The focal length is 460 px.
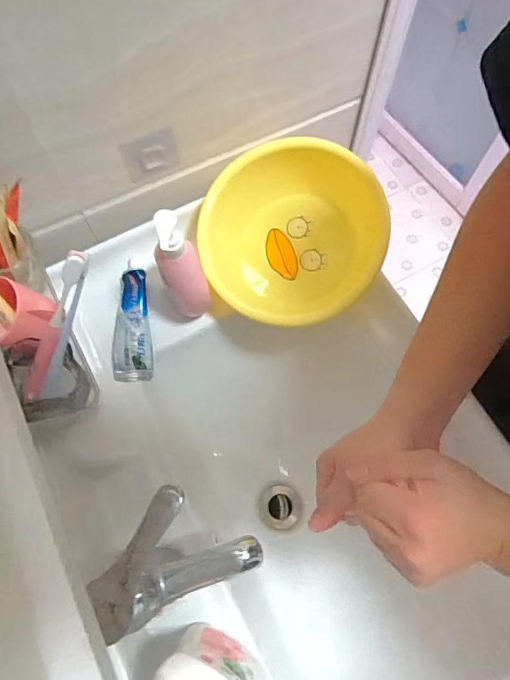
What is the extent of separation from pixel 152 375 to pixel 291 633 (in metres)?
0.34

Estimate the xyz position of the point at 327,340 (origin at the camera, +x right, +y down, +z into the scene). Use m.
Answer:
(0.104, 0.001, 0.666)

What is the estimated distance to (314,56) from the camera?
21.89 inches

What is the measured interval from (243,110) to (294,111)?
3.10 inches

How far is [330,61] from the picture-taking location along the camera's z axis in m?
0.57

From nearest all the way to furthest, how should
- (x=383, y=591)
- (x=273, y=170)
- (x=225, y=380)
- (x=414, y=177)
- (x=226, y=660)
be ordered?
(x=226, y=660), (x=383, y=591), (x=273, y=170), (x=225, y=380), (x=414, y=177)

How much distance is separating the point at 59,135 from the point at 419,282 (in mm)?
1267

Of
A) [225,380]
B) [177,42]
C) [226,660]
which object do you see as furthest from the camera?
[225,380]

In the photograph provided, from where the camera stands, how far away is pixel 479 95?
1366 mm

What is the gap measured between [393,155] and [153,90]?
4.408 ft

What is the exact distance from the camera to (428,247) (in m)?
1.51

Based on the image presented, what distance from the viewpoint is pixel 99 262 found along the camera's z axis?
607 millimetres

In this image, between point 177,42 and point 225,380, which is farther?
point 225,380

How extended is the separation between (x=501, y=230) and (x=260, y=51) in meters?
0.34

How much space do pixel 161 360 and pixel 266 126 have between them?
13.62 inches

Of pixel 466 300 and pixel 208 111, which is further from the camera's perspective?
pixel 208 111

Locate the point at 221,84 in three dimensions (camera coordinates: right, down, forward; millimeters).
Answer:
(-39, -294, 534)

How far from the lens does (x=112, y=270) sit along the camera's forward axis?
0.61 m

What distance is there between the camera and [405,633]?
0.50 meters

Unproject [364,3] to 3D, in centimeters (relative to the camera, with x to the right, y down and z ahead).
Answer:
(12.2, -37.6, 51.8)

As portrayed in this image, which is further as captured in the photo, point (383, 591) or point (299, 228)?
point (299, 228)

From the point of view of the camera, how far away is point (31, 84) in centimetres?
41.9

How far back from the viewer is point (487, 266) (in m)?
0.39
